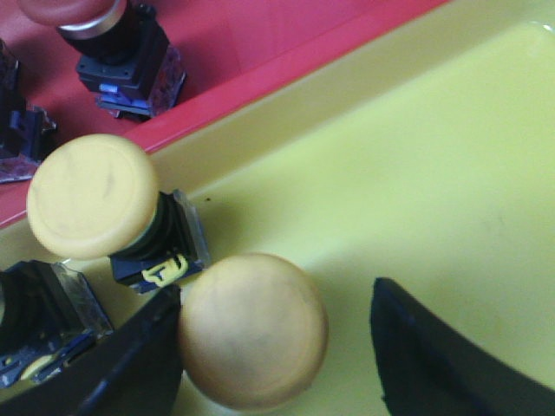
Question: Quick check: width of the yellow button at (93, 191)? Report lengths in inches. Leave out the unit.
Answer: 1.5

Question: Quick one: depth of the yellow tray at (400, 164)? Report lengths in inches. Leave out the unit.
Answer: 7.8

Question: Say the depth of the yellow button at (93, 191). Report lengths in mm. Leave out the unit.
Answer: 123

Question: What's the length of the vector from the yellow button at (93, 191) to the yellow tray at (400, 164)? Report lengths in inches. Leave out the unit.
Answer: 5.3

